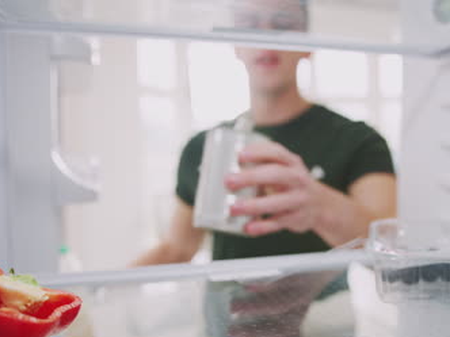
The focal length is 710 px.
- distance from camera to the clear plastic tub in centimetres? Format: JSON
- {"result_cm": 81.4}
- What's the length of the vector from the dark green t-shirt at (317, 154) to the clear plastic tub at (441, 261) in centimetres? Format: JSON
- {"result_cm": 60.5}
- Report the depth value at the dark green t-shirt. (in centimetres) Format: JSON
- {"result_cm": 139.0}
